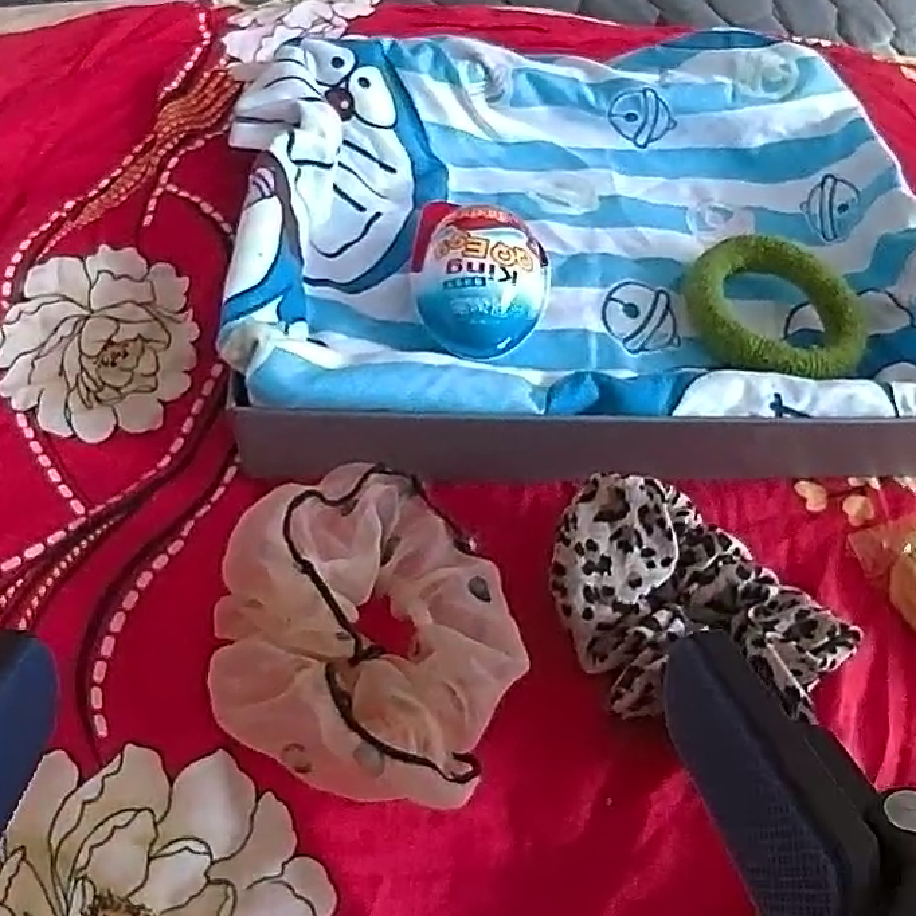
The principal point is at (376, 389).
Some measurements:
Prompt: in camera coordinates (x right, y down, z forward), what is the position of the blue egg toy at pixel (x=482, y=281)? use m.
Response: (0.040, -0.045, 0.287)

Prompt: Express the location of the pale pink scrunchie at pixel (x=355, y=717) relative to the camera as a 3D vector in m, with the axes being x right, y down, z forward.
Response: (-0.003, 0.072, 0.185)

